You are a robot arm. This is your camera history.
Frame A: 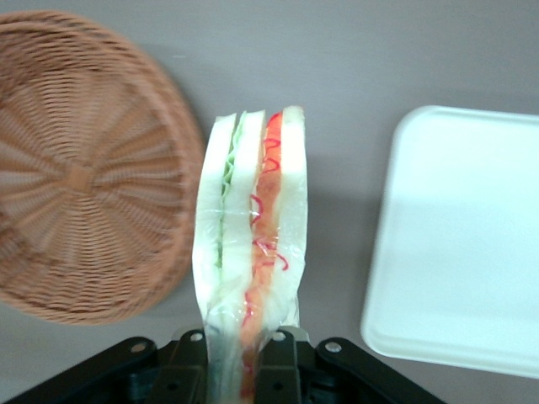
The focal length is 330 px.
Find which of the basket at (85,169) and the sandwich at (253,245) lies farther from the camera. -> The basket.
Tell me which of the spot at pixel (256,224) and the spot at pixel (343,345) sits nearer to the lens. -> The spot at pixel (343,345).
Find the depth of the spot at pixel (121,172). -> 0.337 meters.
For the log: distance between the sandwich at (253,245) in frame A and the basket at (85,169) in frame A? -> 0.283 meters.
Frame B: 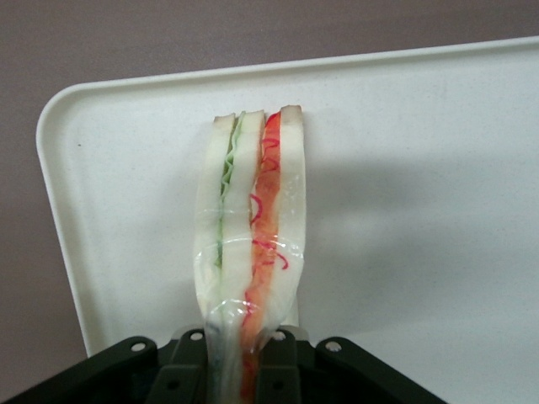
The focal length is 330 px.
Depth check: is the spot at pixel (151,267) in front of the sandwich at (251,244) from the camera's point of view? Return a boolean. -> False
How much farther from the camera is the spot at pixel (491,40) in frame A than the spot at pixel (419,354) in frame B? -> 0.078 meters.
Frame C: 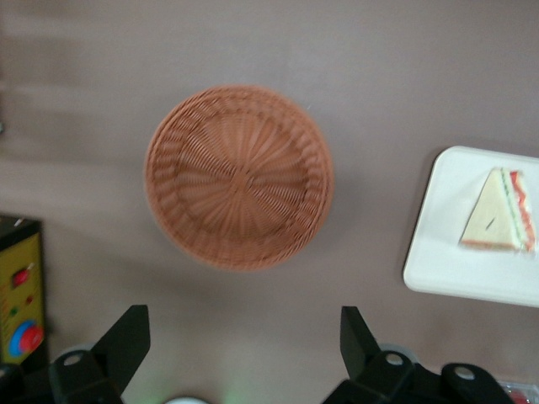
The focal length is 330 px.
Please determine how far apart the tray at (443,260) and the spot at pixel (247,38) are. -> 0.509 meters.
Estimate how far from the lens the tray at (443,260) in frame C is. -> 0.593 meters.
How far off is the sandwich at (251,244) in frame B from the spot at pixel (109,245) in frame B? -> 0.120 meters.
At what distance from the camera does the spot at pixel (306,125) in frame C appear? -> 0.477 meters.
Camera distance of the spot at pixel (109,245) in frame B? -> 0.208 meters.
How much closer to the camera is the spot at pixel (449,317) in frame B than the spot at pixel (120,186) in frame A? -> 0.127 meters.
